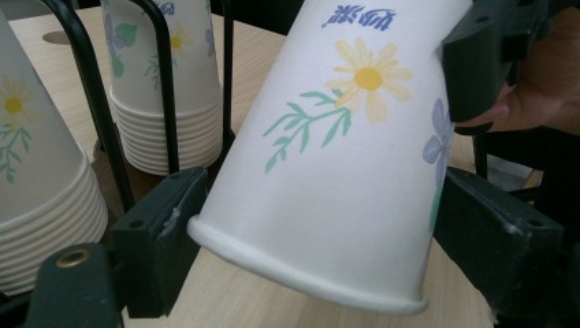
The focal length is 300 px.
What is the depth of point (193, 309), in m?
0.158
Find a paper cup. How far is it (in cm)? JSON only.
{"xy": [319, 212], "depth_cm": 6.2}
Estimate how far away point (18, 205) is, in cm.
11.7
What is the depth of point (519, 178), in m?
1.503
